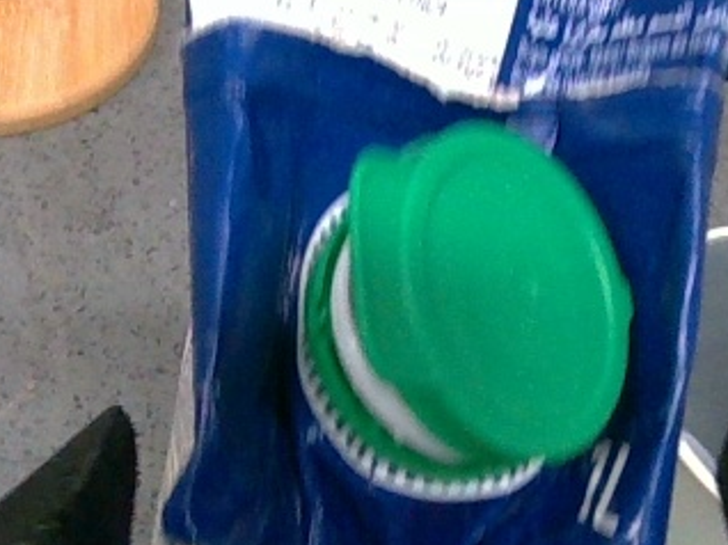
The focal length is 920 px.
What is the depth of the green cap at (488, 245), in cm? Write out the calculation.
True span ≈ 2.9 cm
Endpoints: (484, 121), (496, 462)
Span in the image = √((496 − 484)² + (462 − 121)²) = 341 px
Distance from the camera = focal length × true span ÷ span in the image = 920 × 2.9 ÷ 341 = 7.8 cm
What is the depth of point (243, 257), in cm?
7.9
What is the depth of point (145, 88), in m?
0.348
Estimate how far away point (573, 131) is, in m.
0.089
